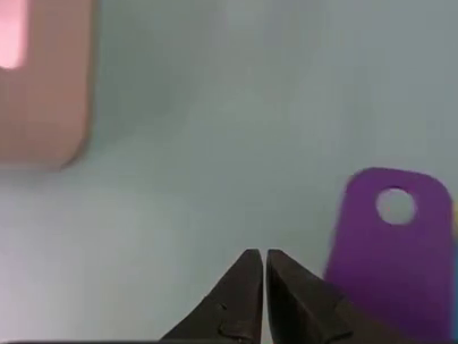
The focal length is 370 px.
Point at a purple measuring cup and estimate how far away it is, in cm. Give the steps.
Pixel: (391, 259)
Edges: (333, 249), (454, 257)
Size in the image = √((454 - 333)² + (257 - 249)²) = 121 px
Real size ≈ 3.0 cm
Distance from the camera = focal length × real size / size in the image = 370 × 3.0 / 121 = 9.2 cm
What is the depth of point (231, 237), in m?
0.177
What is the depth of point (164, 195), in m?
0.186
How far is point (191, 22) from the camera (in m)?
0.185
